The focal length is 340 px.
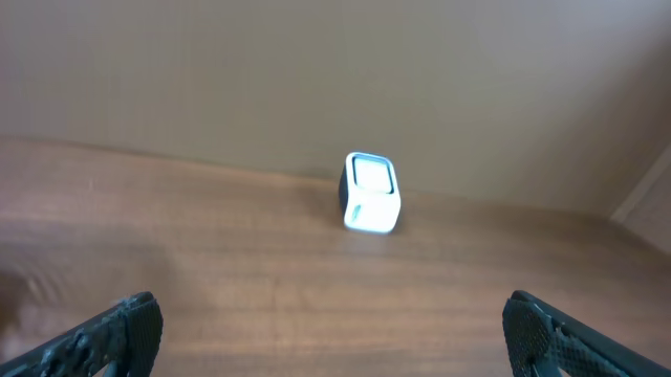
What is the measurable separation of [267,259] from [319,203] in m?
0.180

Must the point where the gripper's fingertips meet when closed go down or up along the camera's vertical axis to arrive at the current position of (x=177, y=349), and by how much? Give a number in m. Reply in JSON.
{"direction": "down", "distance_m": 0.115}

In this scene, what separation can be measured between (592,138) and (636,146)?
0.146 meters

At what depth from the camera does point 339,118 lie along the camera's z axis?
629 mm

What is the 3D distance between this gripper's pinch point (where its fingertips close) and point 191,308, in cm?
31.4

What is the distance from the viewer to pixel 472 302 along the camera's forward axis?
475 millimetres

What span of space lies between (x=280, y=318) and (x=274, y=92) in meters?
0.374

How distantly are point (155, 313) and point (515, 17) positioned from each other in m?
0.700

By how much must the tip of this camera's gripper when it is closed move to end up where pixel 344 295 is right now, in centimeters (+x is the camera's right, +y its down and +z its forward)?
(1.1, 10.0, 33.1)

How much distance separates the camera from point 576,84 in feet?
2.259

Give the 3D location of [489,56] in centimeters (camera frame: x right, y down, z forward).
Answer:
(28.0, -24.4, 61.9)

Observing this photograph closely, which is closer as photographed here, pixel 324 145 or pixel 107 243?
pixel 107 243

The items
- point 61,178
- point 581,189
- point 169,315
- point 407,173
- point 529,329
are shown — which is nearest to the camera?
point 529,329

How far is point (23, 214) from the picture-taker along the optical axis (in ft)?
1.336

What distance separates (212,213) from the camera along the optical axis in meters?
0.502

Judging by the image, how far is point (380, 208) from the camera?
21.38 inches

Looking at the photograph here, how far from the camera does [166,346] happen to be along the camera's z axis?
1.026 ft

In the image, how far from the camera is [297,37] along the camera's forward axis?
540 mm

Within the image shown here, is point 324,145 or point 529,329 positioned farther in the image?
point 324,145

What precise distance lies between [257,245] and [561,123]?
692 millimetres

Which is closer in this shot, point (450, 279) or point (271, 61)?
point (450, 279)

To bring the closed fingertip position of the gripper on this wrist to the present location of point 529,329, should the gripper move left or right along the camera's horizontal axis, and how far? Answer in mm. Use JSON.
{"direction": "right", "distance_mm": 48}

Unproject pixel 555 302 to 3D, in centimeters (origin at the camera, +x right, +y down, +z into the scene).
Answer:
(34.0, 17.6, 52.3)

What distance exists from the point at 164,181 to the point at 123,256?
17.6 centimetres

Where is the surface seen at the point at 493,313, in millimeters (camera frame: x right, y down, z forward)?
(216, 171, 465)

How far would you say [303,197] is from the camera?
608 millimetres

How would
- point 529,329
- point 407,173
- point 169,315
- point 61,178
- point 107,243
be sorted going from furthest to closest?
point 407,173 → point 61,178 → point 107,243 → point 169,315 → point 529,329
